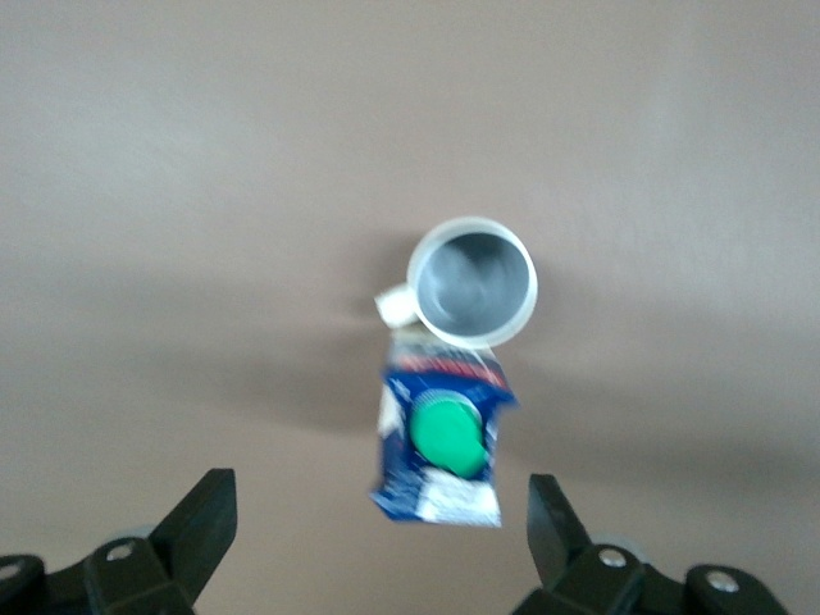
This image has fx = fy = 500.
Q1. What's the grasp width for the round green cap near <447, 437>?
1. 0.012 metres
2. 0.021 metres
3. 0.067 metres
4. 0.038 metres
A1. 4.

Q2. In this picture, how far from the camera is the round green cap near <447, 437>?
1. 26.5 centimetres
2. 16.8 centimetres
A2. 1.

